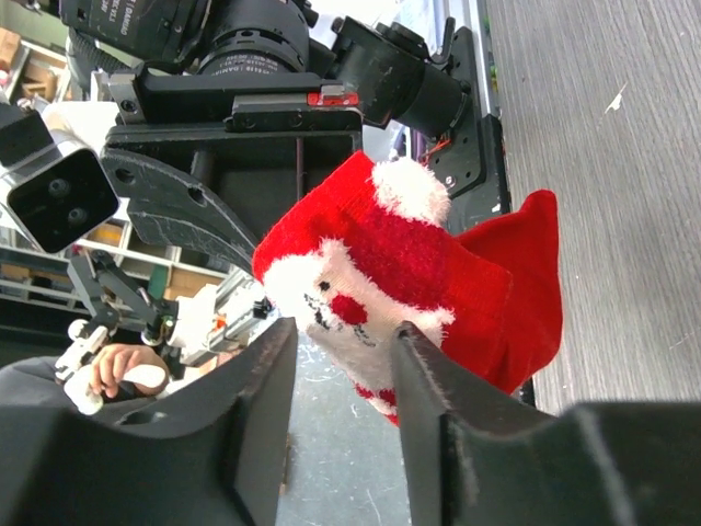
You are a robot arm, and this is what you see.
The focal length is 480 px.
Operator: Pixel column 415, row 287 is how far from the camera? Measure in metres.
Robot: The depth is 0.151 m.
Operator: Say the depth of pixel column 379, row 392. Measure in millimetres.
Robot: It's about 155 mm away.
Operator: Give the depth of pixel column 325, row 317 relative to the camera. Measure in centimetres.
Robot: Its depth is about 14.6 cm.
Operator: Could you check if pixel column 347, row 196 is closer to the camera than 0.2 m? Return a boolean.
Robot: true
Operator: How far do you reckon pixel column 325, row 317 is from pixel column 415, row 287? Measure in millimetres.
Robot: It comes to 30 mm.
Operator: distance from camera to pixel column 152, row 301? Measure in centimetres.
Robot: Depth: 100.0 cm.
